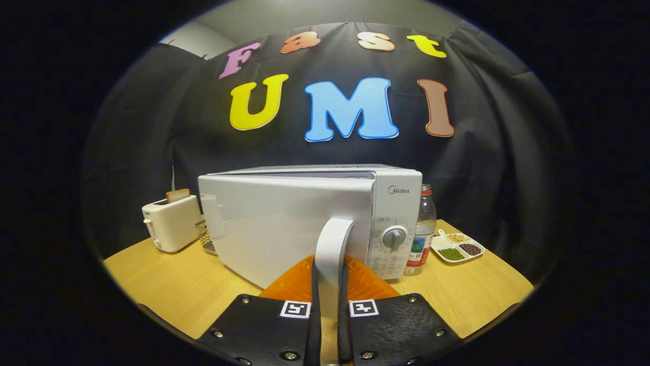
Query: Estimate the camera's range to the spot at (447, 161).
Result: 51.9 centimeters.
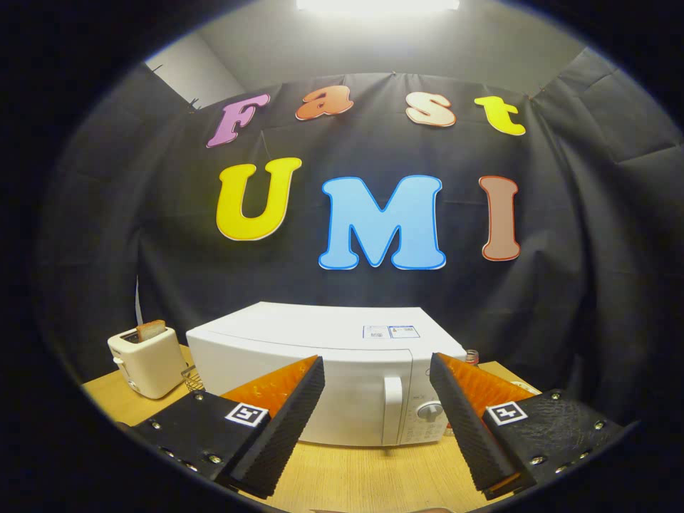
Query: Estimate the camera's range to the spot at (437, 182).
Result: 59.3 centimeters.
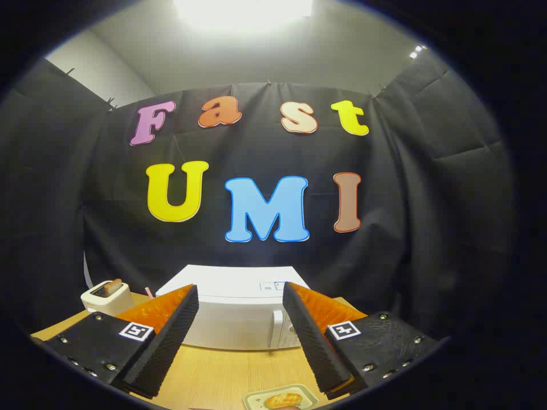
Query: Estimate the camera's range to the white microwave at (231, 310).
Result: 35.0 centimeters.
